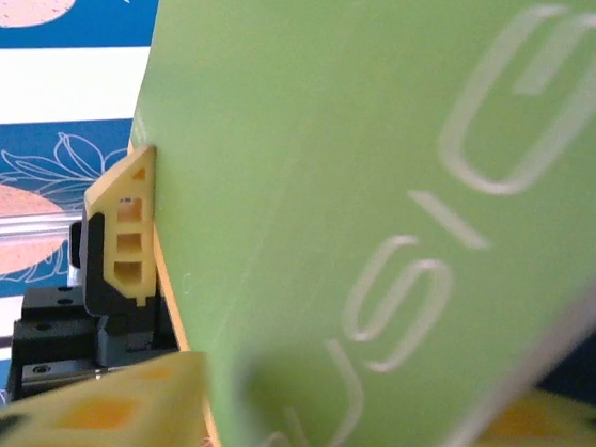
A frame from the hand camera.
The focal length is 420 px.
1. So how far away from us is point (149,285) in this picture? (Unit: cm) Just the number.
16.5
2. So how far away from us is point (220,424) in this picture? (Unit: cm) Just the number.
10.8
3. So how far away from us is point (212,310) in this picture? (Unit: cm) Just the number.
11.7
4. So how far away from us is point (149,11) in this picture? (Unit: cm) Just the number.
43.8
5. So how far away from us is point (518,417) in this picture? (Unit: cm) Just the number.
6.4
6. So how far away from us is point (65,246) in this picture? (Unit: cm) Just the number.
76.8
